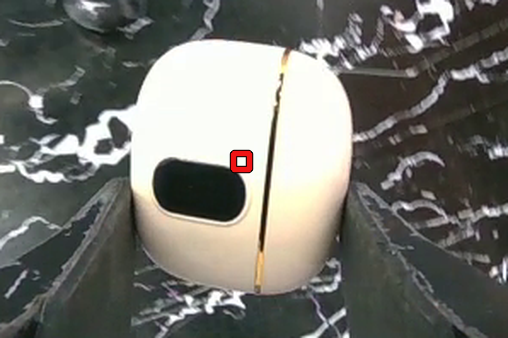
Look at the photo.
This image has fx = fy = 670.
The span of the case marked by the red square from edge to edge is 4 cm.
